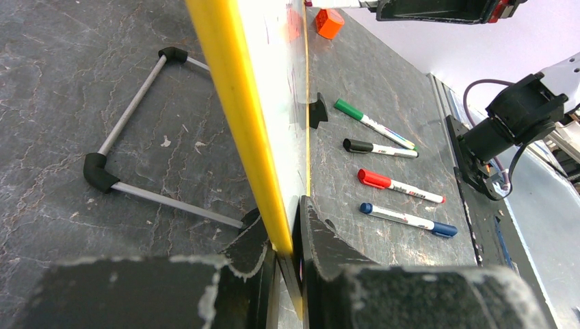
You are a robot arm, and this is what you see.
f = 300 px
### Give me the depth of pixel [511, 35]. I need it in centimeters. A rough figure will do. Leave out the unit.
68

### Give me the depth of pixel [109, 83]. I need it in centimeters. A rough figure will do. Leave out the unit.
22

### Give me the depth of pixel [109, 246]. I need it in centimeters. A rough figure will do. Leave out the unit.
16

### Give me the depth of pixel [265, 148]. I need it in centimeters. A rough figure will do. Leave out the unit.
6

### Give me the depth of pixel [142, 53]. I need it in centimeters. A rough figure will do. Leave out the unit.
25

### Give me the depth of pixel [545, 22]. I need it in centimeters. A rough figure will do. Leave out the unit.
65

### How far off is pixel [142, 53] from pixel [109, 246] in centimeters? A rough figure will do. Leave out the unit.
17

